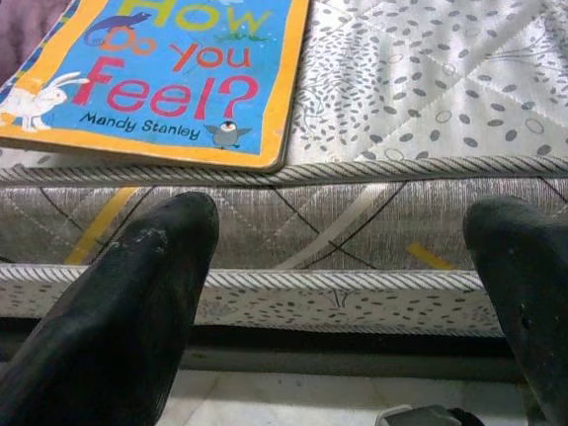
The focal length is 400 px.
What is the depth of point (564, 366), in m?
0.063
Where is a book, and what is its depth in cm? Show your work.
Position in the image: (163, 64)
Edges: (33, 51), (294, 77)
Span in pixels = sqrt((294 - 33)**2 + (77 - 51)**2) = 262 px
True span ~ 16.6 cm
Distance = focal length * true span / span in pixels = 400 * 16.6 / 262 = 25.3 cm
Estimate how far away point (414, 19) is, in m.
0.287
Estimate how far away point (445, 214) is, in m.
0.213
